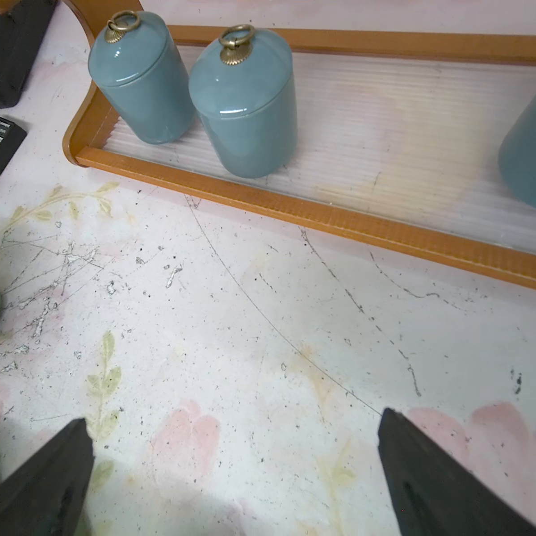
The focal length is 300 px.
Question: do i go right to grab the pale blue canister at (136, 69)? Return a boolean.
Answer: False

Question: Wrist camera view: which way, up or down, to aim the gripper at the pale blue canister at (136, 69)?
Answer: Up

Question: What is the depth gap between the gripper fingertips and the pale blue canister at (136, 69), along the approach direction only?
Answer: 0.213 metres

